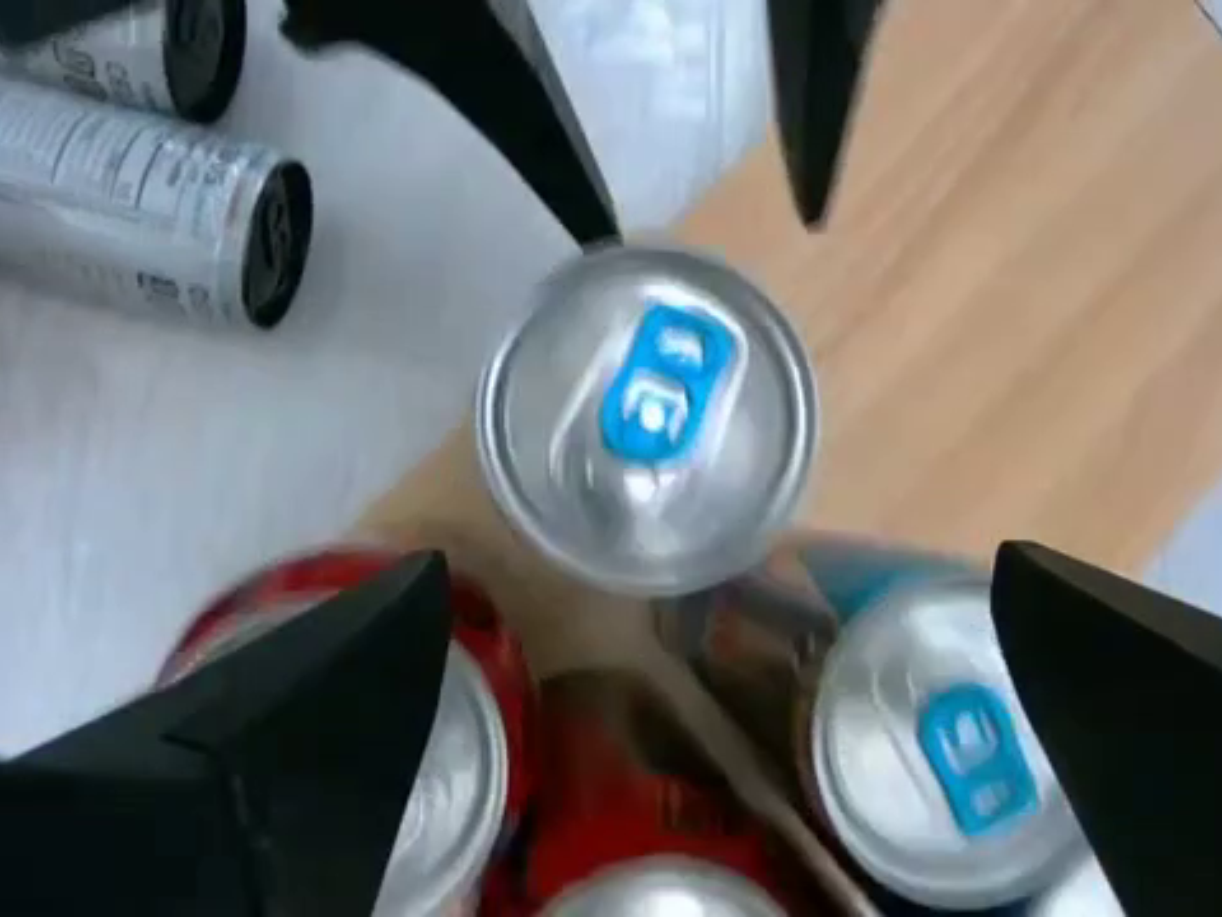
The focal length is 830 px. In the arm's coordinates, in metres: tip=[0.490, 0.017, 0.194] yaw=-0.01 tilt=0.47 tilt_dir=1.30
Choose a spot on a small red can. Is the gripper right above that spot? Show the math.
Small red can: pixel (477, 773)
Where the gripper would land: (697, 589)
Gap right in the image ≈ -0.034 m
Gap up in the image ≈ -0.030 m
Image right, in the arm's axes = (cos(yaw), sin(yaw)) = (cos(-0.01), sin(-0.01)) = (1.000, -0.010)
Image up, in the arm's axes = (-sin(yaw), cos(yaw)) = (0.010, 1.000)
Move = gap right * image right + gap up * image up = -0.034 * (1.000, -0.010) + (-0.030) * (0.010, 1.000) = (-0.034, -0.030) m
Goal = tip + move = (0.490, 0.017) + (-0.034, -0.030) = (0.456, -0.013) m
Distance to move = sqrt((-0.034)^2 + (-0.030)^2) = 0.045 m
Lined up (within 0.02 m)? 0.045 >= 0.02, so no
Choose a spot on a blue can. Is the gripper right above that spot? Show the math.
Blue can: pixel (838, 645)
Where the gripper would land: (697, 589)
Gap right in the image ≈ 0.023 m
Gap up in the image ≈ -0.009 m
Image right, in the arm's axes = (cos(yaw), sin(yaw)) = (cos(-0.01), sin(-0.01)) = (1.000, -0.010)
Image up, in the arm's axes = (-sin(yaw), cos(yaw)) = (0.010, 1.000)
Move = gap right * image right + gap up * image up = 0.023 * (1.000, -0.010) + (-0.009) * (0.010, 1.000) = (0.023, -0.009) m
Goal = tip + move = (0.490, 0.017) + (0.023, -0.009) = (0.513, 0.008) m
Distance to move = sqrt(0.023^2 + (-0.009)^2) = 0.025 m
Lined up (within 0.02 m)? 0.025 >= 0.02, so no
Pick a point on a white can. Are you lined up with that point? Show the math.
White can: pixel (19, 179)
Where the gripper would land: (697, 589)
Gap right in the image ≈ -0.164 m
Gap up in the image ≈ 0.101 m
Image right, in the arm's axes = (cos(yaw), sin(yaw)) = (cos(-0.01), sin(-0.01)) = (1.000, -0.010)
Image up, in the arm's axes = (-sin(yaw), cos(yaw)) = (0.010, 1.000)
Move = gap right * image right + gap up * image up = -0.164 * (1.000, -0.010) + 0.101 * (0.010, 1.000) = (-0.163, 0.103) m
Goal = tip + move = (0.490, 0.017) + (-0.163, 0.103) = (0.327, 0.120) m
Distance to move = sqrt((-0.163)^2 + 0.103^2) = 0.193 m
Lined up (within 0.02 m)? 0.193 >= 0.02, so no
